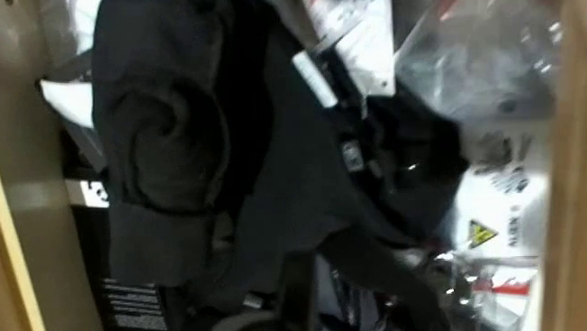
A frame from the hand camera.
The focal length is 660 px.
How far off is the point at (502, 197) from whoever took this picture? 35.8 centimeters.
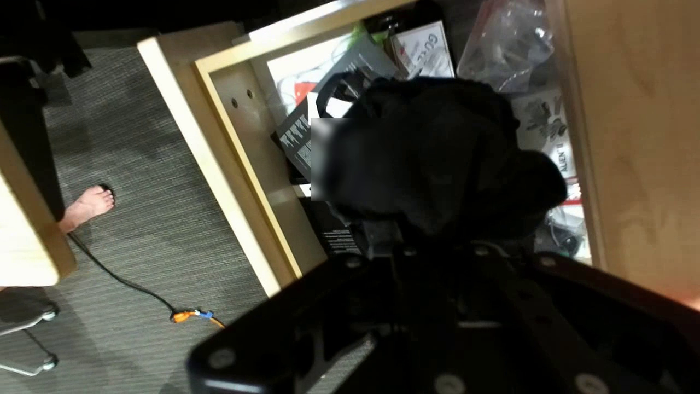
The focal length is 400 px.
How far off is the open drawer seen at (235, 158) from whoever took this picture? 37.7 centimeters.
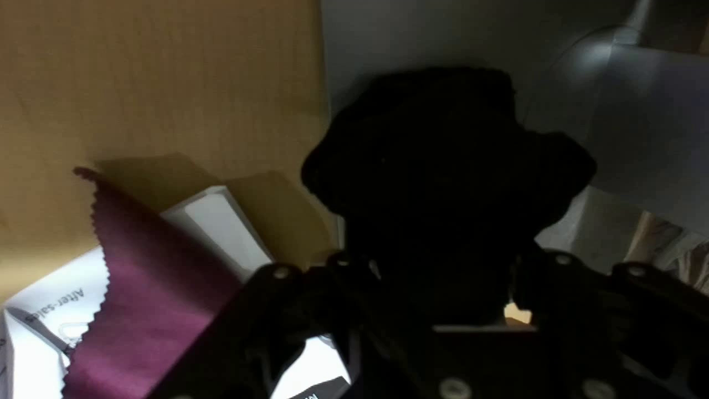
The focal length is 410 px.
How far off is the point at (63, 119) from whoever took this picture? 14.3 centimeters.
